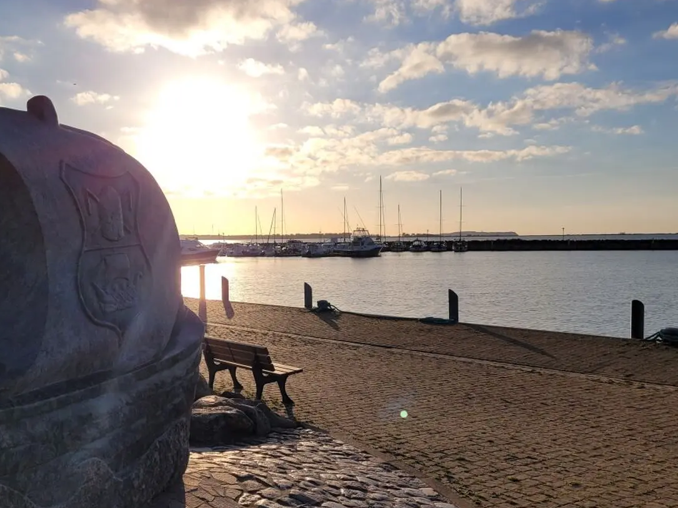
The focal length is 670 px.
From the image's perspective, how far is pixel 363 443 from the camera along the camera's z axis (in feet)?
25.5

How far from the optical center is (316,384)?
11290 millimetres

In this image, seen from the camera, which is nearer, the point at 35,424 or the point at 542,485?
the point at 35,424

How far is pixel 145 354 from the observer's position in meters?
4.48

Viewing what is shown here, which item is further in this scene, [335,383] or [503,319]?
[503,319]

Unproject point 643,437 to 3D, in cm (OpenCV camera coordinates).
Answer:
(370, 225, 838)

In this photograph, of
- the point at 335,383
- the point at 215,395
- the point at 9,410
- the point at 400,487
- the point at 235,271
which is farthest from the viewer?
the point at 235,271

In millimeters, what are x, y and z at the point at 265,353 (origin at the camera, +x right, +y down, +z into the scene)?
(-1091, 1486, 9846)

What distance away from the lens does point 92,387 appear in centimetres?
387

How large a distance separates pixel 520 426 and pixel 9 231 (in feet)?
23.0

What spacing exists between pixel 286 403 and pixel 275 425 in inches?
63.0

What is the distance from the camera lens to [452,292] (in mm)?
20655

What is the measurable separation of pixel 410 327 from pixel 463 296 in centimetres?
2377

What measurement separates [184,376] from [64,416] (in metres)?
1.22

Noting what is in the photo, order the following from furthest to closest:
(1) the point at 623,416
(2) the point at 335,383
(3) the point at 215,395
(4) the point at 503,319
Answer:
1. (4) the point at 503,319
2. (2) the point at 335,383
3. (1) the point at 623,416
4. (3) the point at 215,395

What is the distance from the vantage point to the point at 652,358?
1403 cm

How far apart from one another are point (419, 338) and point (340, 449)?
934 cm

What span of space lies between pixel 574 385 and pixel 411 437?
4.48 m

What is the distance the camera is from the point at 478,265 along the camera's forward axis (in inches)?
3145

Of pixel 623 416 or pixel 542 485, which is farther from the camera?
pixel 623 416

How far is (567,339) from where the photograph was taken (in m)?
16.2

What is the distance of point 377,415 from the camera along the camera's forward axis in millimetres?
9162

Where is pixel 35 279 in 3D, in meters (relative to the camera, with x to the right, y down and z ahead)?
(-1.78, 0.15, 3.80)
